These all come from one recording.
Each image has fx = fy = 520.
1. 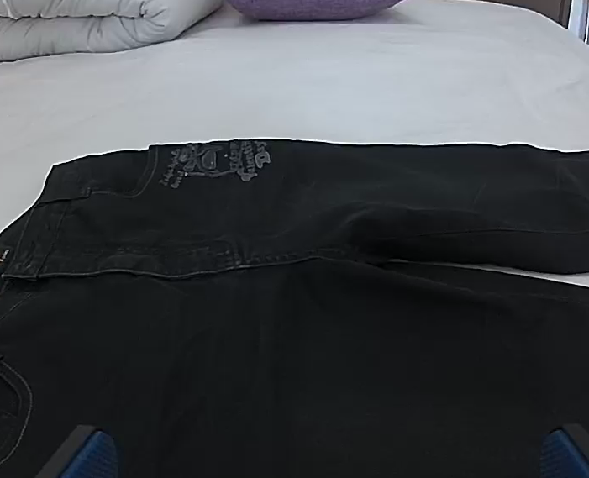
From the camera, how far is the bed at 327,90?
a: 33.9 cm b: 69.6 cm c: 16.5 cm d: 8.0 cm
b
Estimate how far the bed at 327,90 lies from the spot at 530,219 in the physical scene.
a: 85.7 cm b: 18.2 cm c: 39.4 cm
c
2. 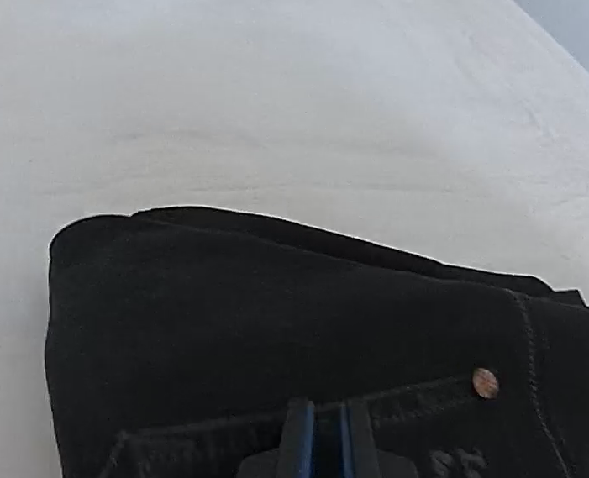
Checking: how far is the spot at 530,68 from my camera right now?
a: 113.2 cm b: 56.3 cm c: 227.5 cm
b
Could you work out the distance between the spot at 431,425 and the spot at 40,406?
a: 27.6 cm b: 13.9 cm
b
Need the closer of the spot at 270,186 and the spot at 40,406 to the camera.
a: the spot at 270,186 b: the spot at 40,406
b
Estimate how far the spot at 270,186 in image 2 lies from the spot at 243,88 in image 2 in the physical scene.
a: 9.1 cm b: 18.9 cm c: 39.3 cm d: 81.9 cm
a
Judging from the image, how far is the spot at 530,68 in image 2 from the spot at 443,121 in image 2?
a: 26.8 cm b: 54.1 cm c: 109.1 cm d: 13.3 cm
a
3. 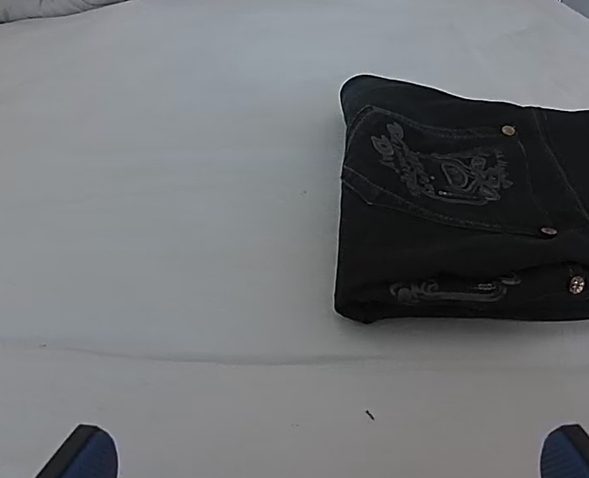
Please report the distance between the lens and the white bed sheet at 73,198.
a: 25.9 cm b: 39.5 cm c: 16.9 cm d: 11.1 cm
b
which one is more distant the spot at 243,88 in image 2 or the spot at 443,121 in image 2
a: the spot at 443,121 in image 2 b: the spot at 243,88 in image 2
a
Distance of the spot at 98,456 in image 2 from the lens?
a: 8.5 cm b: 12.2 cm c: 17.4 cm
b
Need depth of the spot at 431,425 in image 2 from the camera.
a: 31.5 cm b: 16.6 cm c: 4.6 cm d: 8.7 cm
b
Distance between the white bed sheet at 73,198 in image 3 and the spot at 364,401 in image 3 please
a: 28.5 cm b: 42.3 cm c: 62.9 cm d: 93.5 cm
a
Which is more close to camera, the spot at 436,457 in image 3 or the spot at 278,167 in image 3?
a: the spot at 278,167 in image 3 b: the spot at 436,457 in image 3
b
